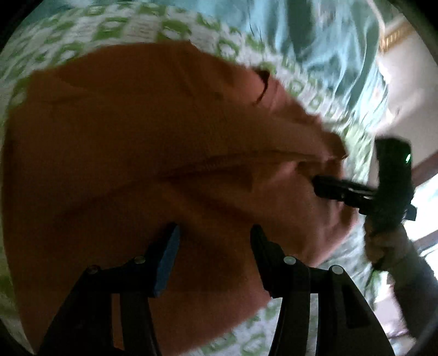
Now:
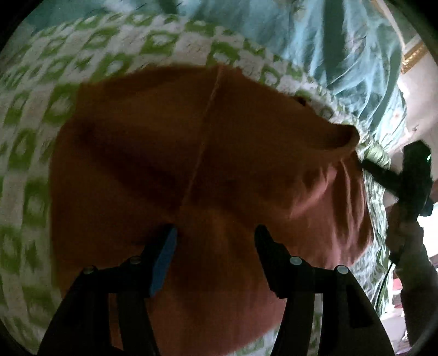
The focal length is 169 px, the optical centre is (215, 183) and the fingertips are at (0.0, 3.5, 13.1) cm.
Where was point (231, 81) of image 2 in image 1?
[185, 56]
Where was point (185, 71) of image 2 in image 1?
[135, 49]
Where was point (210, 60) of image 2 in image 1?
[160, 36]
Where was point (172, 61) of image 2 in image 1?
[122, 42]
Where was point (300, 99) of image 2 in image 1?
[264, 70]
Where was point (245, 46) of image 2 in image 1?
[197, 20]
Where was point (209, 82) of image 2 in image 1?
[162, 57]
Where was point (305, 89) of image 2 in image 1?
[269, 60]
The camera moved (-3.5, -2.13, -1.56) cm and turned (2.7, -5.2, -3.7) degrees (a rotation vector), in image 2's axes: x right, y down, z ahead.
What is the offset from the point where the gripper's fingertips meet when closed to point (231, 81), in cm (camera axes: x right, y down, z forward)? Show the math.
In image 1: (185, 56)
Lens distortion: too large to triangulate
Estimated depth ≈ 15.3 cm
Right of the camera ≈ 1.6 cm
Down from the camera ≈ -10.6 cm
Offset = (right, down, depth) − fingertips = (1.6, -10.6, 15.3) − (0.0, 3.5, 13.1) = (1.6, -14.1, 2.2) cm
Would the fingertips close on that exact spot? no
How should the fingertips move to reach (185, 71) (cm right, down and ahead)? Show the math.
In image 1: (135, 49)
Lens distortion: too large to triangulate
Estimated depth ≈ 13.7 cm
Right of the camera ≈ -3.0 cm
Down from the camera ≈ -10.9 cm
Offset = (right, down, depth) − fingertips = (-3.0, -10.9, 13.7) − (0.0, 3.5, 13.1) = (-3.0, -14.4, 0.6) cm
Would the fingertips close on that exact spot? no
